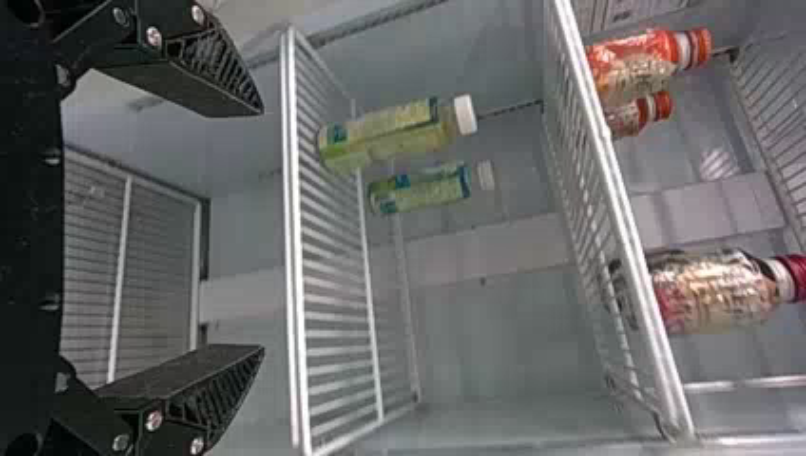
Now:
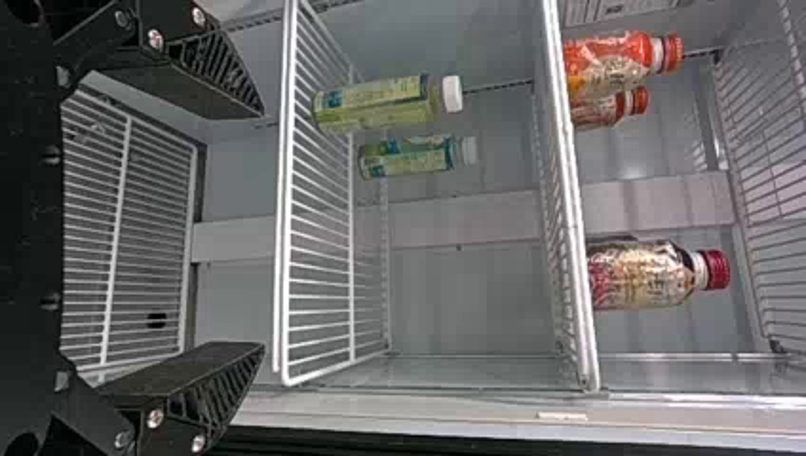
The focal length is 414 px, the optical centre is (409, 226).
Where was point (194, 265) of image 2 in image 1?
[203, 328]
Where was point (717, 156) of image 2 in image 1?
[750, 157]
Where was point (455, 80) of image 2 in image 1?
[466, 100]
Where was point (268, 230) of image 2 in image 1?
[278, 282]
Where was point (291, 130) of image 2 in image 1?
[296, 168]
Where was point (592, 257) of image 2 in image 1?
[651, 275]
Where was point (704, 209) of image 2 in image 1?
[747, 215]
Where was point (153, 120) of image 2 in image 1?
[153, 179]
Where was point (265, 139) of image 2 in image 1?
[267, 191]
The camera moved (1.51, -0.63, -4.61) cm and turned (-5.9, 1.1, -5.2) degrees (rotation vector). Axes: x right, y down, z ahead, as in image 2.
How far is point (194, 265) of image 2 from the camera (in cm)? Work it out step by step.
In image 1: (203, 328)
Lens distortion: small
Corrected for the turn = (203, 328) rotated by (5.9, -1.1, 5.2) degrees = (190, 265)
Parallax in x = 190 − 194 = -4 px, too small to triangulate
Estimated depth ≈ 87.6 cm
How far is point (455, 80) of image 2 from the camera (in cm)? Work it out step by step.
In image 1: (466, 100)
Lens distortion: small
Corrected for the turn = (466, 100) rotated by (5.9, -1.1, 5.2) degrees = (473, 58)
Parallax in y = 58 − 80 = -22 px
Pixels from centre = 58 − 226 = -168 px
Depth = (focal length × move down − pixels from centre × move ahead) ÷ parallax = (414 × (-0.63) − (-168) × (-4.61)) ÷ (-22) = (-260.82 − 774.48) ÷ (-22) = -1035.3 ÷ (-22) = 47.1 cm
